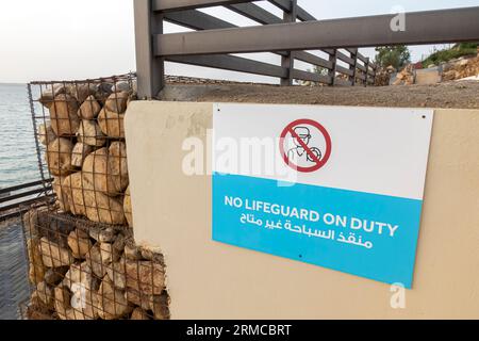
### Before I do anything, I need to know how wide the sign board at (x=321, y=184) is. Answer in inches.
about 37.4 inches

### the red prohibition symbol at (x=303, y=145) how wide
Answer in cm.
about 24.0 centimeters

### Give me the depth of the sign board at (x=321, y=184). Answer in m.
about 1.614 meters

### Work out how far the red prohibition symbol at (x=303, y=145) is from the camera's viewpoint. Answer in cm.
about 163.0 centimeters

